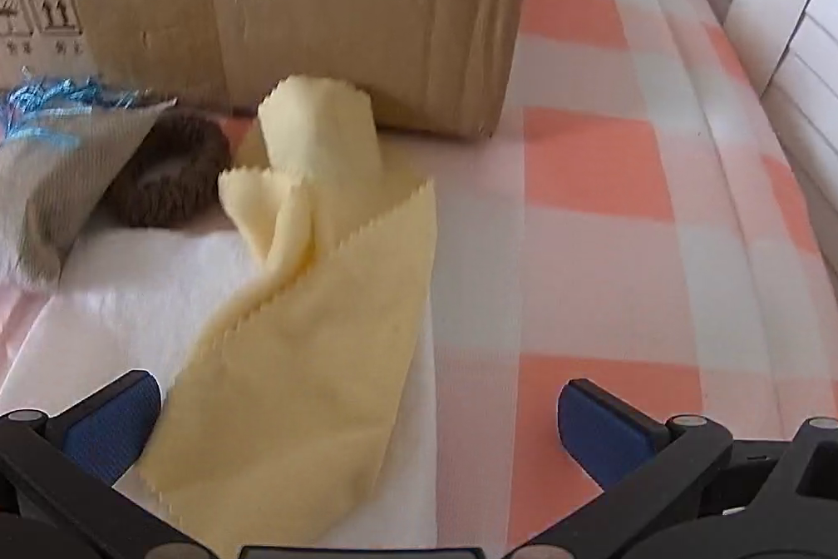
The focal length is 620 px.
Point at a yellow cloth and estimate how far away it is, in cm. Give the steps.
Pixel: (317, 299)
Edge pixels: (222, 306), (411, 360)
Apparent span = √((411 − 222)² + (360 − 306)²) = 197 px
Physical span ≈ 4.7 cm
Distance = focal length × physical span ÷ apparent span = 620 × 4.7 ÷ 197 = 14.8 cm
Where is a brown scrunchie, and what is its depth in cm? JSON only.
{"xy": [170, 177], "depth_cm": 18.8}
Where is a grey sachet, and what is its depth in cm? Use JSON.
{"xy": [50, 200], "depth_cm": 16.4}
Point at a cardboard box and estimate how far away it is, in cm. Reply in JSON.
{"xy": [299, 32], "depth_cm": 19.0}
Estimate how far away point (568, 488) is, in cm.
14.0
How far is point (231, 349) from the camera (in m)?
0.139
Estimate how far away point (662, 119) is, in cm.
23.4
